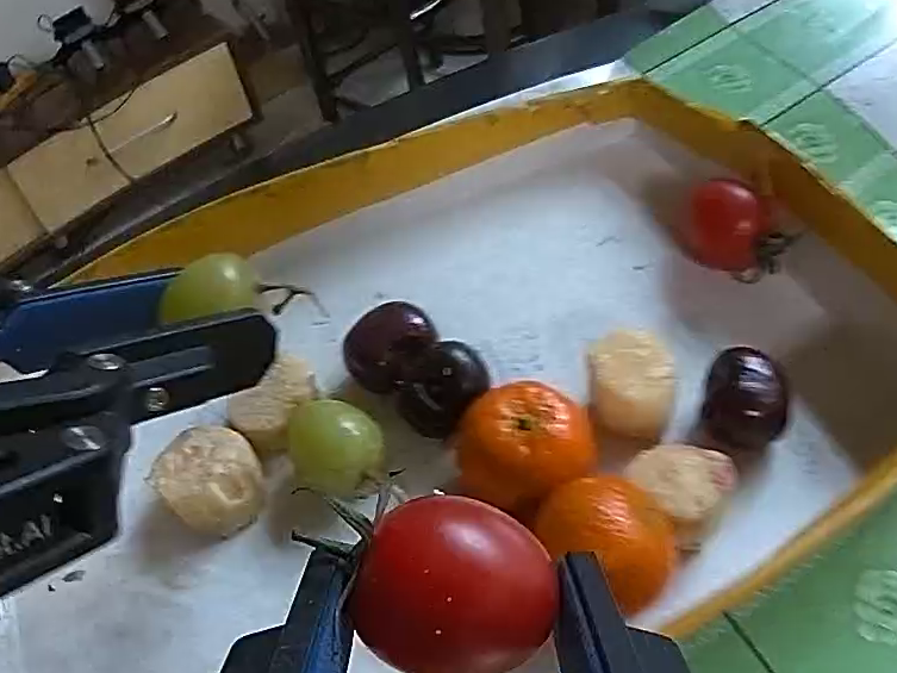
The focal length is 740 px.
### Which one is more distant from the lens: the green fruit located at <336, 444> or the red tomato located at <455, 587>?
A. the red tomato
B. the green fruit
B

